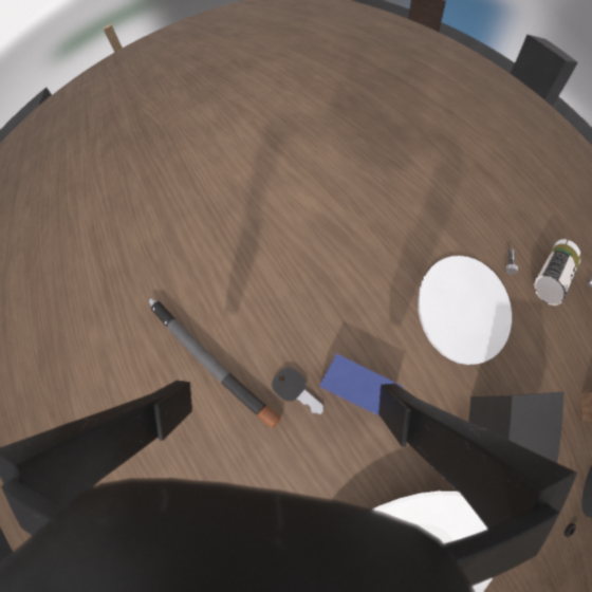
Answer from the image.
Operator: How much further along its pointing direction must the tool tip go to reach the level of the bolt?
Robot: 5.2 centimetres more.
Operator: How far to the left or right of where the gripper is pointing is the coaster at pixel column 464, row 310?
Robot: Best guess: 13.4 centimetres right.
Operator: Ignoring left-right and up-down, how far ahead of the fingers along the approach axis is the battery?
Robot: 2.5 centimetres ahead.
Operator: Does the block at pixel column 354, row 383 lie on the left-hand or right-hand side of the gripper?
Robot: Hmm, right.
